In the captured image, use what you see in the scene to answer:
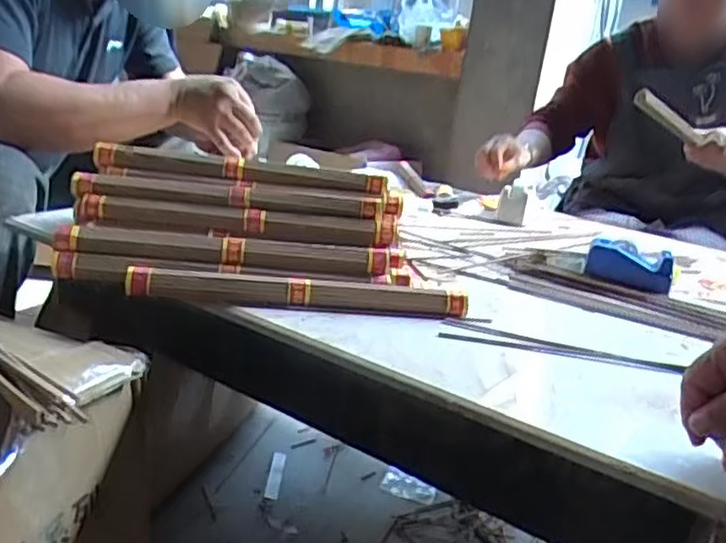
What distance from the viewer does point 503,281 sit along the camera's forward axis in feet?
2.547

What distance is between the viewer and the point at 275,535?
96.3cm

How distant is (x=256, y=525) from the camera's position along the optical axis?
3.202ft

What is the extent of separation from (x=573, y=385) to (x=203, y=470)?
0.705 metres

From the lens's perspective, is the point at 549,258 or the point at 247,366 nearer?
the point at 247,366

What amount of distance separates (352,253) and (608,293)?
0.302 meters

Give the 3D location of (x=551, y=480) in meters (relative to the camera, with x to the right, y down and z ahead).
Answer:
(0.139, 0.154, 0.494)

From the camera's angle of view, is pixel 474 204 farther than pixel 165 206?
Yes

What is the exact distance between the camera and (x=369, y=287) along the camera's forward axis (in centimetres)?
64.2

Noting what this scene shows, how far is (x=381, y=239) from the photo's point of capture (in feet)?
2.251

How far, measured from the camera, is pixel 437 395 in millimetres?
500

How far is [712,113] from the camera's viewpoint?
4.291 ft

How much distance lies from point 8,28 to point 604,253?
33.81 inches

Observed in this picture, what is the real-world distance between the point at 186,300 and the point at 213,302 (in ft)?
0.083

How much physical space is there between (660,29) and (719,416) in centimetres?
120.3

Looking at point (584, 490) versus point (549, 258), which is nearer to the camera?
point (584, 490)

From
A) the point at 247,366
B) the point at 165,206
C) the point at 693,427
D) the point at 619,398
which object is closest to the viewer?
the point at 693,427

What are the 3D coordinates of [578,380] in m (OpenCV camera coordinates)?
(0.182, 0.092, 0.565)

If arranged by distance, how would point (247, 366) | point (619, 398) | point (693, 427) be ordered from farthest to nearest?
point (247, 366)
point (619, 398)
point (693, 427)

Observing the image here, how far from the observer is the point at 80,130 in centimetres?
90.3

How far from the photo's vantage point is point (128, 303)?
2.080ft

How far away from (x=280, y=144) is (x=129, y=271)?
212.9 cm

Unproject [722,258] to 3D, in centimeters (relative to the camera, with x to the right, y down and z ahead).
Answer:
(55.2, -2.0, 103.1)
